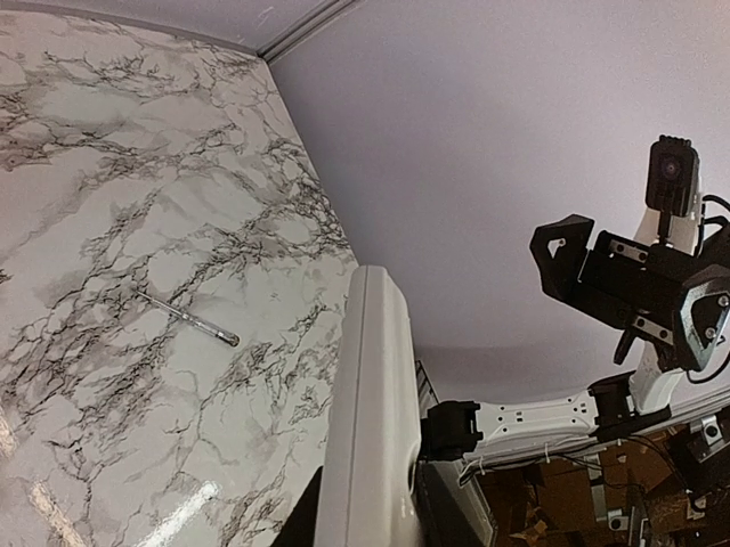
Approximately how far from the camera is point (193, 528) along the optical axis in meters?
0.276

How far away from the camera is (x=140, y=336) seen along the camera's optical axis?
0.311 m

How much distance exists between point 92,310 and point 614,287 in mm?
425

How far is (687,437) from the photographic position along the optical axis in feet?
1.975

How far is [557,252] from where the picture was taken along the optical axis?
0.830ft

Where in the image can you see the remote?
(203, 325)

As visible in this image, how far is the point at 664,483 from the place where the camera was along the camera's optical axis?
1881 mm

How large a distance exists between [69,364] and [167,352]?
102 mm

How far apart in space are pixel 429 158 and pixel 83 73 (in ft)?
1.838

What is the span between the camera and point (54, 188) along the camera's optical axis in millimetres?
266

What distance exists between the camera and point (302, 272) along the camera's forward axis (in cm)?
56.5

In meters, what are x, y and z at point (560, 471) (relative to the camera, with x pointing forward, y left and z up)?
(1.982, -1.159, -1.170)

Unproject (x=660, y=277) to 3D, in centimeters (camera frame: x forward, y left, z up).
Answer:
(21.6, -20.1, 0.3)

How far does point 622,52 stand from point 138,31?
2.500 ft

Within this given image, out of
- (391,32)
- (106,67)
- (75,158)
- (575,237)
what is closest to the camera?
(575,237)

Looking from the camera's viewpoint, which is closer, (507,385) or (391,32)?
(391,32)

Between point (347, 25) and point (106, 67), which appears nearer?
point (106, 67)

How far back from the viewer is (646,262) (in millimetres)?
222
